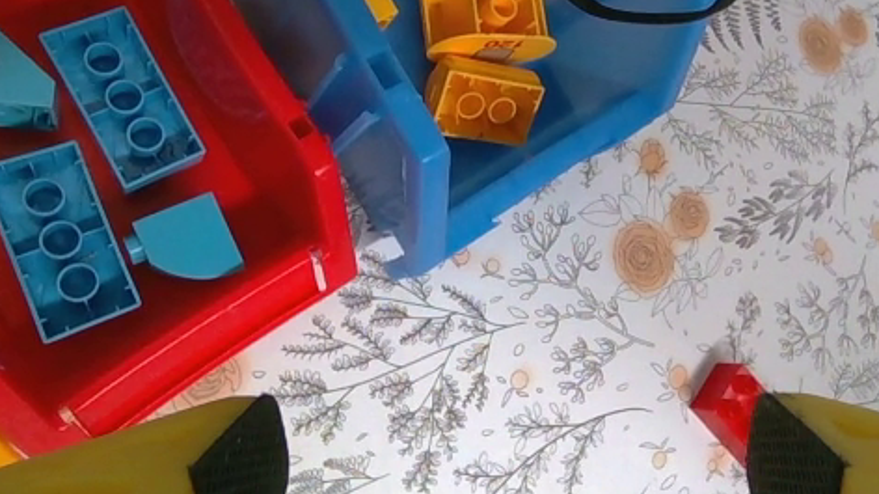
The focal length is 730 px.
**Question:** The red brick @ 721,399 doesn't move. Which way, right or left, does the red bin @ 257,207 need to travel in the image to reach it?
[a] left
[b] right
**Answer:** b

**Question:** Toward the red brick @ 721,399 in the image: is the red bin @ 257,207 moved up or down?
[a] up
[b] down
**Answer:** b

